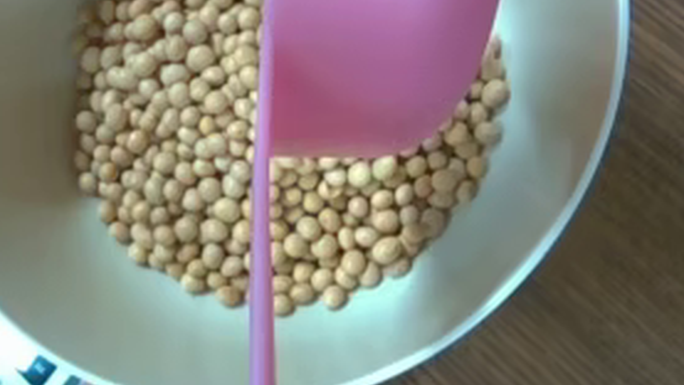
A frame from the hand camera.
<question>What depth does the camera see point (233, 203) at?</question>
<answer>Its depth is about 22.1 centimetres.</answer>
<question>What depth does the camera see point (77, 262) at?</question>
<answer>Its depth is about 21.4 centimetres.</answer>
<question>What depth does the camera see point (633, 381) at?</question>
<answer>Its depth is about 25.3 centimetres.</answer>
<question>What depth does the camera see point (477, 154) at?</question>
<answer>Its depth is about 22.3 centimetres.</answer>
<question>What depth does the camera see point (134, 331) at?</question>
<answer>Its depth is about 19.7 centimetres.</answer>
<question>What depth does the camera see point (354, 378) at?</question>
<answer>Its depth is about 16.5 centimetres.</answer>
